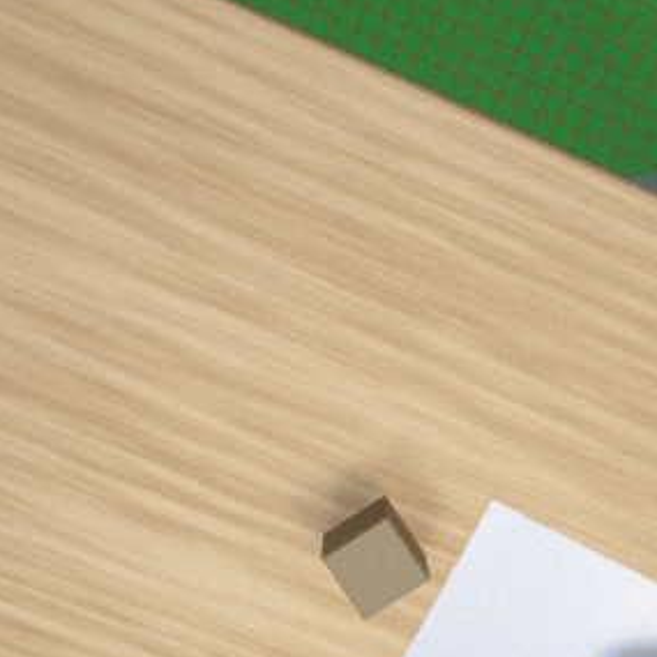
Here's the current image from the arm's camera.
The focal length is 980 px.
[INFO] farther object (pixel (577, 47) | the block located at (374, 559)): Pixel (577, 47)
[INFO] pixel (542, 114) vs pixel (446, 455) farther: Pixel (542, 114)
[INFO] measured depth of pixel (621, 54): 1160 millimeters
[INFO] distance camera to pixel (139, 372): 406 millimeters
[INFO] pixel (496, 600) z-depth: 412 millimeters
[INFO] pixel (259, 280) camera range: 401 millimeters
